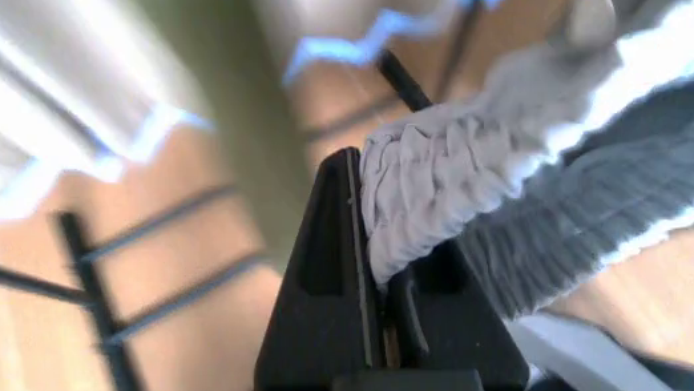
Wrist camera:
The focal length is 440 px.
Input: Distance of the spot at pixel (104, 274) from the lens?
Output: roughly 815 mm
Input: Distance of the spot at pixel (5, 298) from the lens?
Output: roughly 806 mm
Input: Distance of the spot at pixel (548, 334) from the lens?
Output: roughly 558 mm
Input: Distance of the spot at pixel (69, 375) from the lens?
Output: roughly 757 mm
